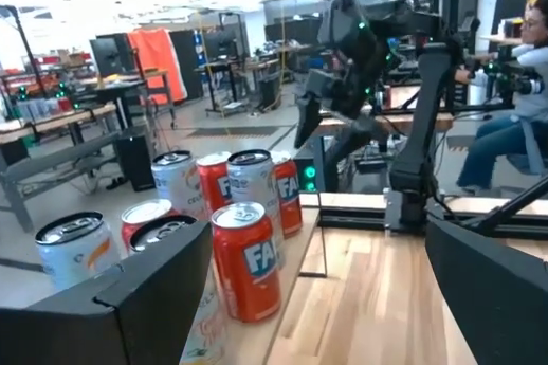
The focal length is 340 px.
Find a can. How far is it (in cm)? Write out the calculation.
Position in the image: (248, 260)
Edges: (234, 203), (260, 321)
Span in the image = √((260 - 234)² + (321 - 203)²) = 121 px
Real span ≈ 12.9 cm
Depth = focal length × real span / span in the image = 340 × 12.9 / 121 = 36.2 cm
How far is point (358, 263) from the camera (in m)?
0.685
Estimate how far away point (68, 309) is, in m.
0.056
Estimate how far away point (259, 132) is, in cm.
473.9
